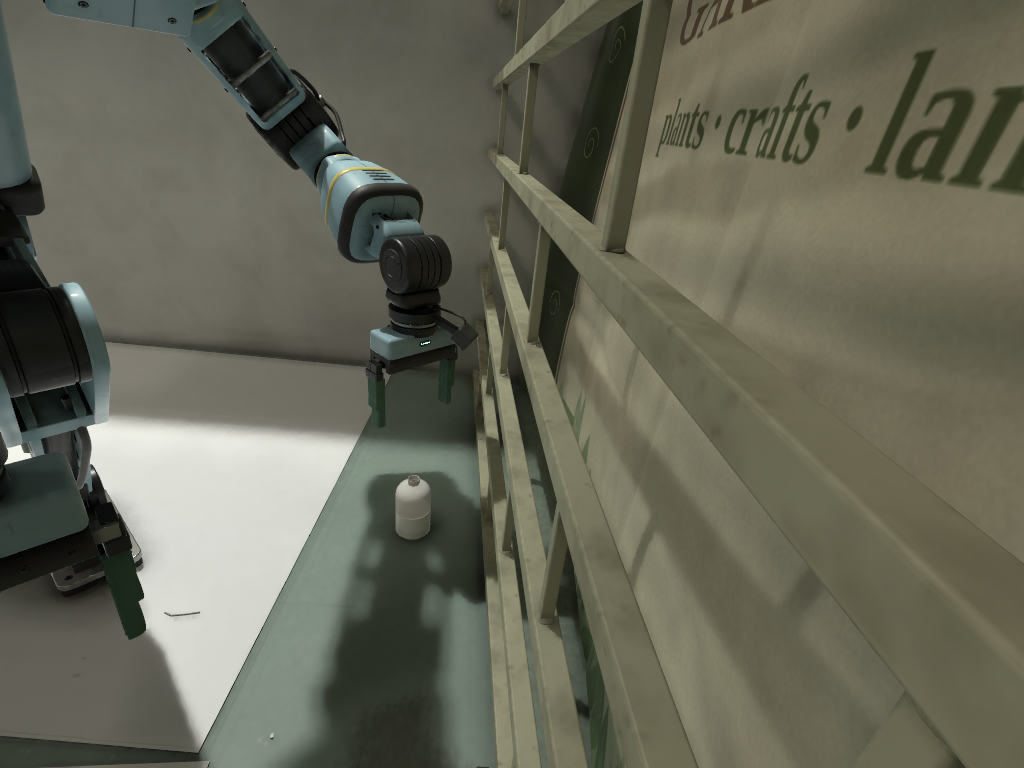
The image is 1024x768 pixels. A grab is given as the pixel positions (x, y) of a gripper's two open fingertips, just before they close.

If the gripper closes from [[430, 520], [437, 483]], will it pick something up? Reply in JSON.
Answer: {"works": false, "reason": "slips"}

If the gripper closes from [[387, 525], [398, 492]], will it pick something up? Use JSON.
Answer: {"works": false, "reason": "finger_hits_object"}

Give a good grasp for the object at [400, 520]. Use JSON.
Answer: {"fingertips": [[388, 497], [436, 501]]}

